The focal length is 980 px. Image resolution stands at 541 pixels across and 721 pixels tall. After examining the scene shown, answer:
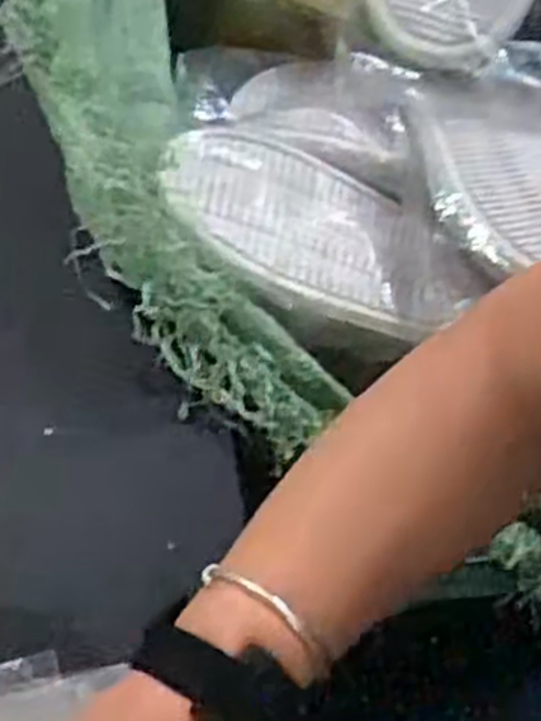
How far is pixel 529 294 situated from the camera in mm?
384

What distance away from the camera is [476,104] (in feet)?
1.917

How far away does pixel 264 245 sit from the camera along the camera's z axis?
1.739 ft

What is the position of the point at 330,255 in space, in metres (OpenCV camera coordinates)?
(0.033, -0.057, 0.548)

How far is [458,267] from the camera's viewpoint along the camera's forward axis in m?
0.513

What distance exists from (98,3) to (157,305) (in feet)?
0.733

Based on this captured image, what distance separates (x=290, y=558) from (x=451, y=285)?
0.199m

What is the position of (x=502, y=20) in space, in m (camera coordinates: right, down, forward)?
(0.137, -0.200, 0.597)

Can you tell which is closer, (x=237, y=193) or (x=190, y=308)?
(x=190, y=308)

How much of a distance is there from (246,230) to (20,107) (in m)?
0.129

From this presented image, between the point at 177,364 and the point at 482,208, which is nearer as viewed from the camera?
the point at 177,364

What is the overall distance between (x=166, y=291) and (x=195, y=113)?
13.9 centimetres

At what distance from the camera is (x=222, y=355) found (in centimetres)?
48.1

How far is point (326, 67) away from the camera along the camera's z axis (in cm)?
64.1

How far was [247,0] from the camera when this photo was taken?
0.652 meters

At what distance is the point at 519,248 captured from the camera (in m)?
0.509

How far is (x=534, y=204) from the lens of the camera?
1.750 ft

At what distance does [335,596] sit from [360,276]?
8.82 inches

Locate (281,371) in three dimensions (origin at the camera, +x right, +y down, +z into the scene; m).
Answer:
(0.005, 0.006, 0.498)

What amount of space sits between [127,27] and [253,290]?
0.670ft

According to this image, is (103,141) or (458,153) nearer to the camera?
(103,141)
